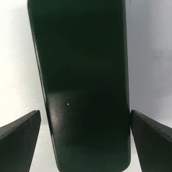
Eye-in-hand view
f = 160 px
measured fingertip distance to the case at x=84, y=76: 3.6 cm.
